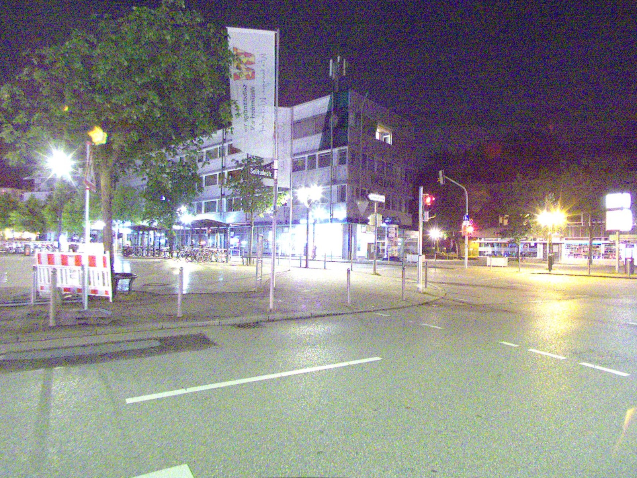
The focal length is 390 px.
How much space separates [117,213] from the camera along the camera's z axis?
3587cm

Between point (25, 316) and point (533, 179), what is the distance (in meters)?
55.1

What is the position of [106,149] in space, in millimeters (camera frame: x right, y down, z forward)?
(-5279, -2142, 9633)

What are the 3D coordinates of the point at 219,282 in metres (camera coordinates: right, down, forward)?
(-3.25, 1.35, 12.71)

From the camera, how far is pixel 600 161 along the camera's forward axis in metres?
39.4

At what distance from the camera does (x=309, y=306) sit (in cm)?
885

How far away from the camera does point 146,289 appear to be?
10385 millimetres

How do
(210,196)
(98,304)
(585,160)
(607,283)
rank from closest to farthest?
(98,304), (607,283), (585,160), (210,196)

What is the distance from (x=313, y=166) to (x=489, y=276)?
962 inches

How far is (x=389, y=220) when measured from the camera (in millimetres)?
37891

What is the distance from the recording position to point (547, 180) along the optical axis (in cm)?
4048

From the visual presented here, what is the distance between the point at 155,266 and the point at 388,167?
106 ft

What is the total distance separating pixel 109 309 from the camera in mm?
7515

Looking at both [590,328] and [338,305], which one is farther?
[338,305]

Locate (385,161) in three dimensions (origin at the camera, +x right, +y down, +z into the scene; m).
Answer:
(7.61, -8.44, 44.98)

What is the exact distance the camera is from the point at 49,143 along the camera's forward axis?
9.54 metres

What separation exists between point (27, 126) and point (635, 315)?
13.5 metres

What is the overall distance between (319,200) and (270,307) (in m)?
32.5

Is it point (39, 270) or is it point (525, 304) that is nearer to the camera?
point (39, 270)

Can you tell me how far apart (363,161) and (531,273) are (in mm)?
24073

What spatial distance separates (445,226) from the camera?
4688 centimetres

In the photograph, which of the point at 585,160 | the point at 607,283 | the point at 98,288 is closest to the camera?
the point at 98,288

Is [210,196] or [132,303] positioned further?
[210,196]
